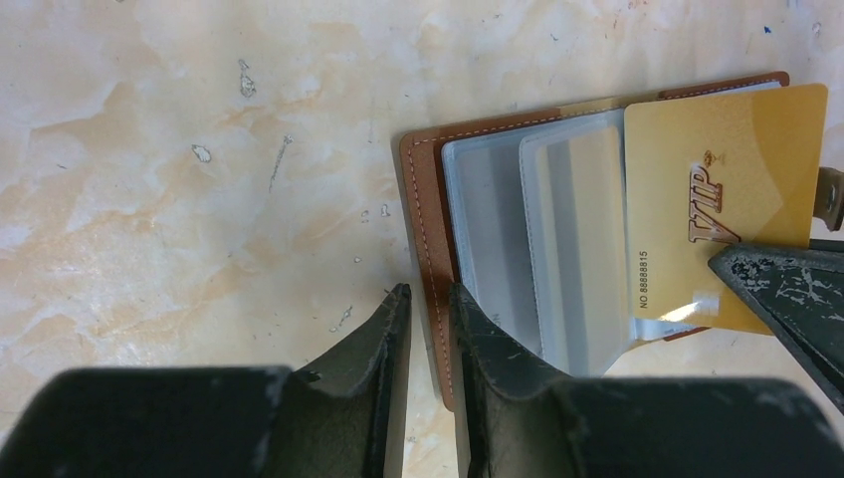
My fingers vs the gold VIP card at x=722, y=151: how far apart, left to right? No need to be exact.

95 mm to the right

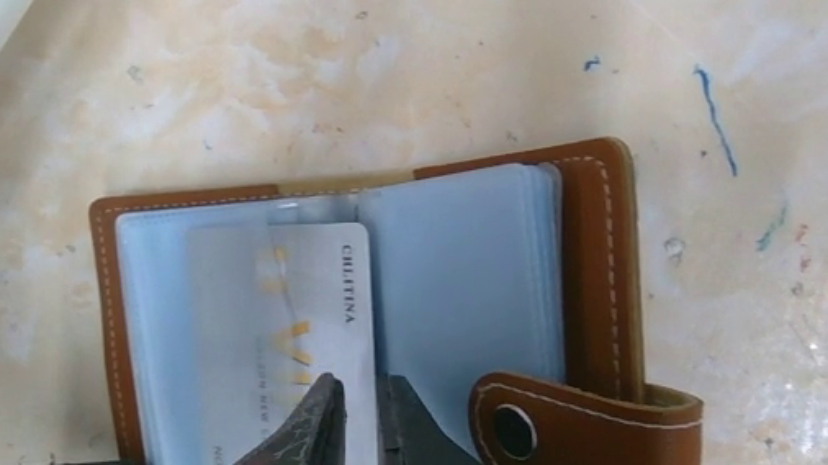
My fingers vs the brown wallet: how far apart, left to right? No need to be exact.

42 mm to the right

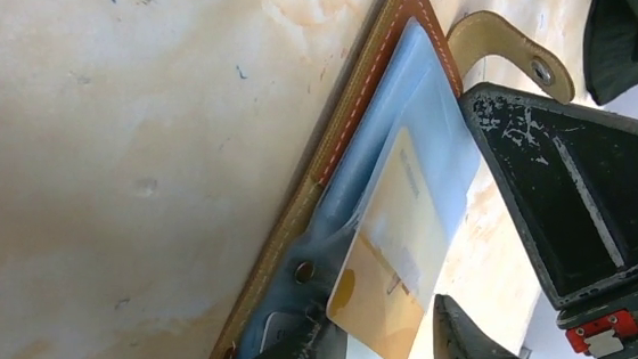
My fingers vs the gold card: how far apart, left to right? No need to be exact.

2 mm to the left

